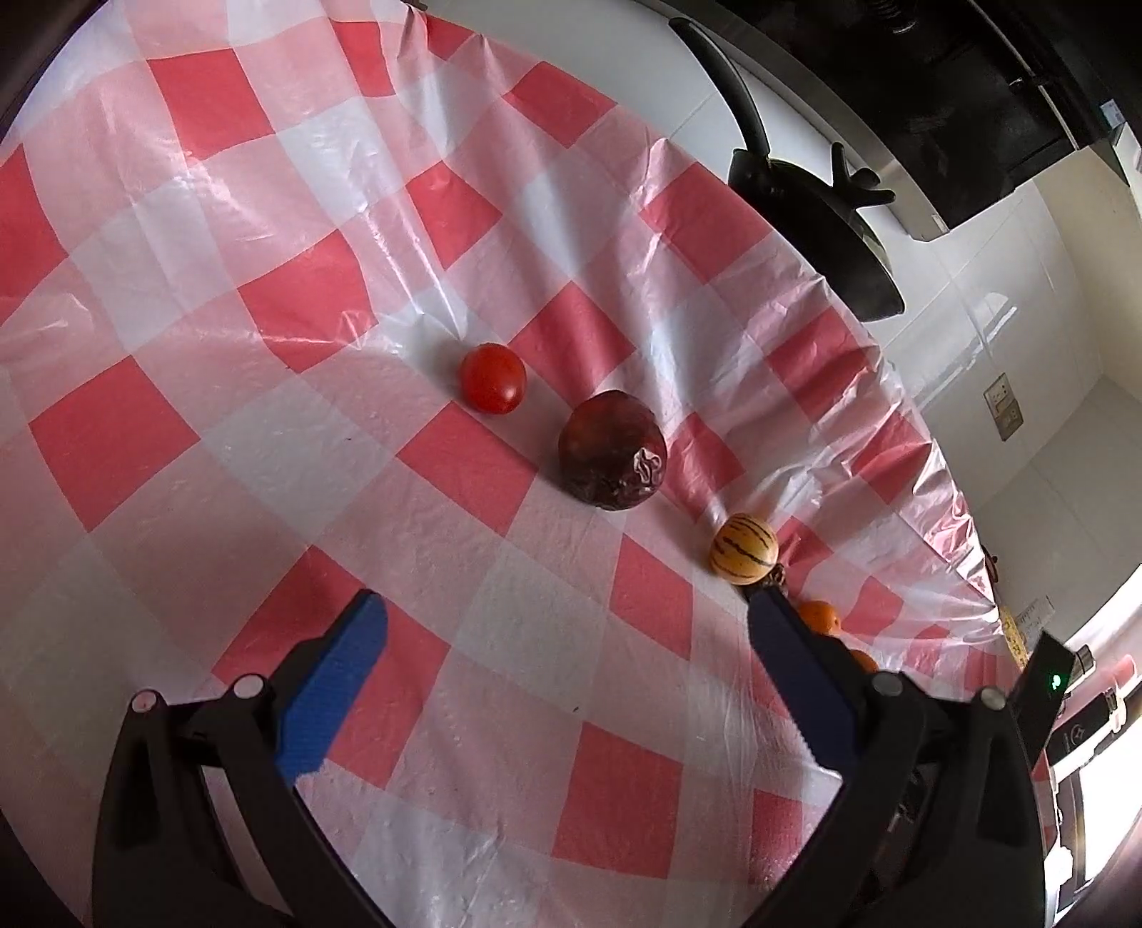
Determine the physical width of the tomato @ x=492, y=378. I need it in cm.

3.5cm.

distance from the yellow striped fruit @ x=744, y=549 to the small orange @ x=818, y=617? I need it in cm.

10.2cm.

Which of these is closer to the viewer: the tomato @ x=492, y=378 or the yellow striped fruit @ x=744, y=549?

The tomato.

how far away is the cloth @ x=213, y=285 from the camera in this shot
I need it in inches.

4.6in.

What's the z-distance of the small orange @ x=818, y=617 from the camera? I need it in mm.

273mm.

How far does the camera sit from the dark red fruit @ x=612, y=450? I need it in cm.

20.0cm.

